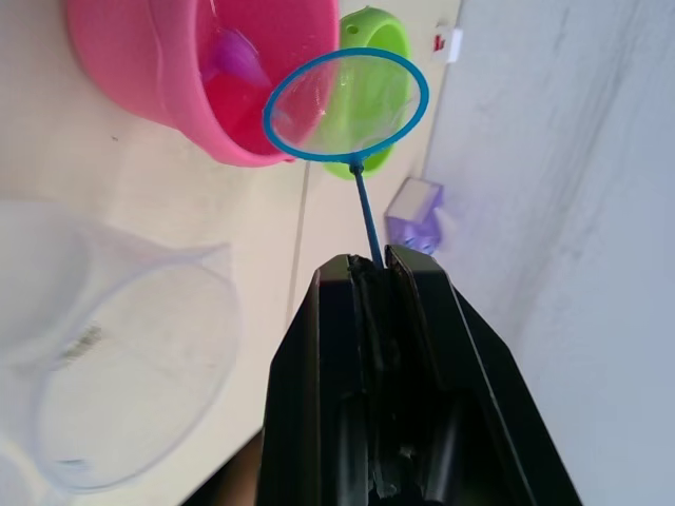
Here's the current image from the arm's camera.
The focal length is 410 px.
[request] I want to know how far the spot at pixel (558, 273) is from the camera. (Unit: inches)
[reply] It's 28.3 in away.
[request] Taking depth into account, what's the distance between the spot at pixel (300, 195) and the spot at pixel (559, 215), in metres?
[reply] About 0.487 m, straight-line.
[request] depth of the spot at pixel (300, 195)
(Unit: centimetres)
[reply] The spot at pixel (300, 195) sits about 43.6 cm away.
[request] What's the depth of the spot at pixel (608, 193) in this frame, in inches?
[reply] Around 25.4 in.
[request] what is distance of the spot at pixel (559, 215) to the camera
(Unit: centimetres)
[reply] The spot at pixel (559, 215) sits about 69.3 cm away.
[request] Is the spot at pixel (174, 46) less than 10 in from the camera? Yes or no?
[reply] yes
